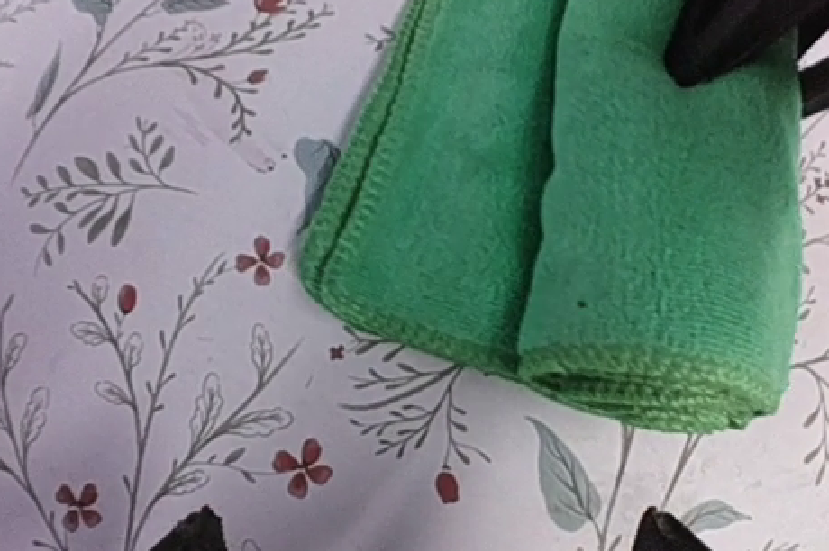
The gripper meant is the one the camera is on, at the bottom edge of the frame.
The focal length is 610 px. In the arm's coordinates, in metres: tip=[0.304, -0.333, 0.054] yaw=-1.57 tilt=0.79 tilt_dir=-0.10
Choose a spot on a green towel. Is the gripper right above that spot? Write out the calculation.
Green towel: at (568, 224)
Going straight down, the gripper lands at: (412, 516)
Offset right in the image ≈ 0.032 m
Offset up in the image ≈ 0.065 m
Image right, in the arm's axes = (cos(yaw), sin(yaw)) = (cos(-1.57), sin(-1.57)) = (0.001, -1.000)
Image up, in the arm's axes = (-sin(yaw), cos(yaw)) = (1.000, 0.001)
Move = offset right × image right + offset up × image up = 0.032 × (0.001, -1.000) + 0.065 × (1.000, 0.001) = (0.065, -0.032) m
New position = tip + move = (0.304, -0.333) + (0.065, -0.032) = (0.369, -0.365) m
Length of the move = √(0.065² + (-0.032)²) = 0.072 m
Lined up (within 0.02 m)? 0.072 ≥ 0.02, so no
